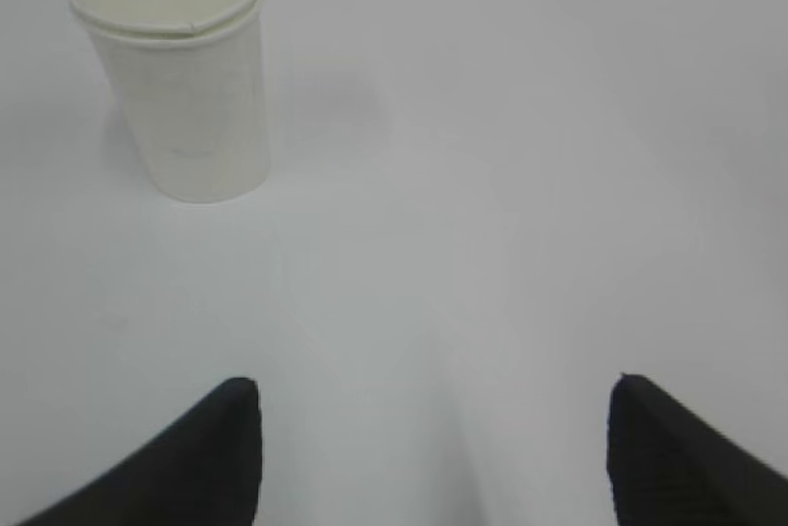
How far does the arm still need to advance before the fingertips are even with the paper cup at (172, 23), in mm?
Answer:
Approx. 134 mm.
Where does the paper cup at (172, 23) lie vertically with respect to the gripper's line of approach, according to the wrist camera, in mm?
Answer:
You need 66 mm up.
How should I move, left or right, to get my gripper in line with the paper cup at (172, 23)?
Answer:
Left, I think.
